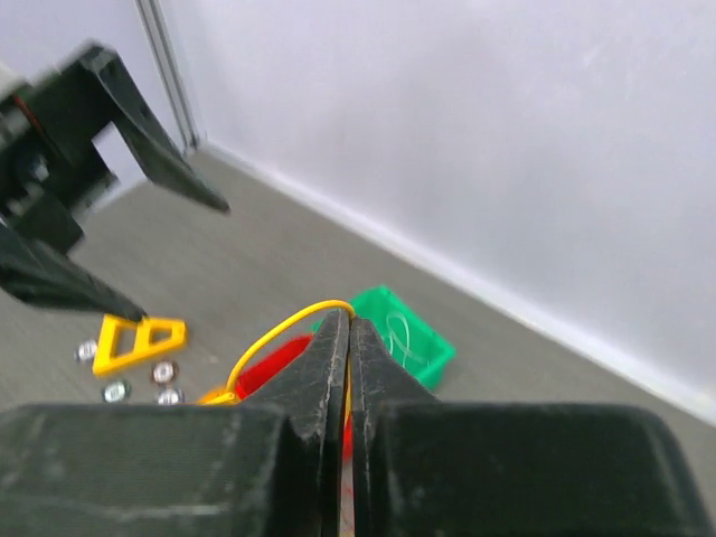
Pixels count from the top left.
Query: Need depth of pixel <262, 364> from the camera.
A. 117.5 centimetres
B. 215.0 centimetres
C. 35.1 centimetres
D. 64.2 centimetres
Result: D
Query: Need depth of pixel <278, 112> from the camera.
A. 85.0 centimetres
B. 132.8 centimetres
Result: A
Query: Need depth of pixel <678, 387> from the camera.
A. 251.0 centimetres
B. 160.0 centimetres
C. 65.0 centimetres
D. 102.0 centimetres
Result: C
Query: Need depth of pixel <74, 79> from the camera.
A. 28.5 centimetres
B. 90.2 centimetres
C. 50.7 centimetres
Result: A
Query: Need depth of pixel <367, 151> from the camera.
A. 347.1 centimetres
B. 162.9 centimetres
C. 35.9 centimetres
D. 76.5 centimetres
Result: D
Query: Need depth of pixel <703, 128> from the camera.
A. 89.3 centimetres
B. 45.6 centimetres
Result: B
